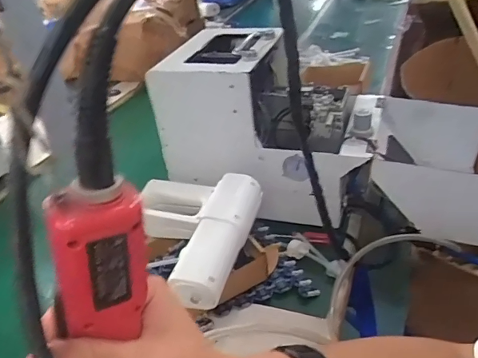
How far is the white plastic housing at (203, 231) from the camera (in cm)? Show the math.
Endpoints: (201, 185), (201, 309)
True size ≈ 17.4 cm
Size in the image = 309 - 185 = 124 px
Focal length ≈ 450 px
Depth = focal length · true size / size in the image = 450 · 17.4 / 124 = 63.1 cm
